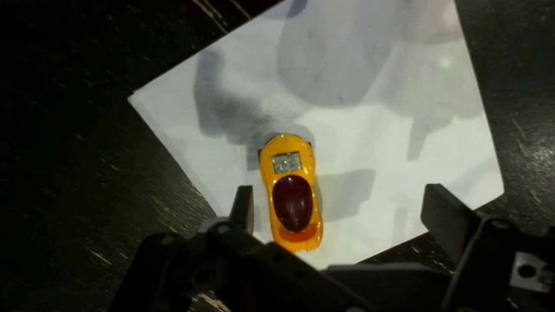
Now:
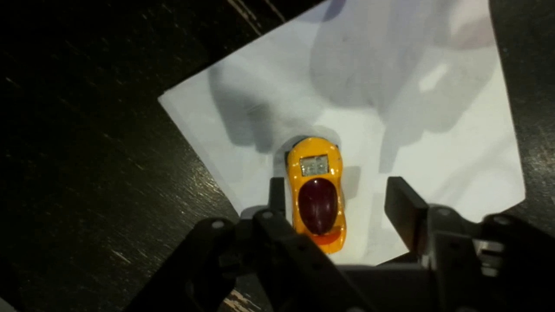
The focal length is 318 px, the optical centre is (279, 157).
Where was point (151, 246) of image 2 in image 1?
[130, 246]
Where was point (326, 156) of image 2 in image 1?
[298, 153]
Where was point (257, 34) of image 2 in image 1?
[223, 32]
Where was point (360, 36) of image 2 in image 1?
[326, 32]
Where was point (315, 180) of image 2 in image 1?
[289, 177]
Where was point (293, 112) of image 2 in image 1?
[264, 110]
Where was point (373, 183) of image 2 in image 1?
[348, 179]
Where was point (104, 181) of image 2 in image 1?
[79, 182]
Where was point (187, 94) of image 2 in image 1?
[157, 94]
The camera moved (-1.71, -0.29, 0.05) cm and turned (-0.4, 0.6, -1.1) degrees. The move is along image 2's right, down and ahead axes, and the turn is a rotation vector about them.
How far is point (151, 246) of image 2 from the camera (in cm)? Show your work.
Match in image 1: (130, 246)
Lens distortion: small
With the camera's turn undone = (130, 246) rotated by (0.4, -0.6, 1.1) degrees = (125, 241)
Shift in x = 125 - 151 = -26 px
Pixels from centre = 125 - 279 = -154 px
Depth = (focal length * move right - pixels from centre * move ahead) / shift = (318 * (-1.71) - (-154) * 0.05) / (-26) = (-543.78 - (-7.7)) / (-26) = -536.08 / (-26) = 20.6 cm
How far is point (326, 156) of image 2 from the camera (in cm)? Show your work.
Match in image 1: (298, 153)
Lens distortion: small
With the camera's turn undone = (298, 153) rotated by (0.4, -0.6, 1.1) degrees = (295, 151)
Shift in x = 295 - 326 = -31 px
Pixels from centre = 295 - 279 = 16 px
Depth = (focal length * move right - pixels from centre * move ahead) / shift = (318 * (-1.71) - 16 * 0.05) / (-31) = (-543.78 - 0.8) / (-31) = -544.58 / (-31) = 17.6 cm
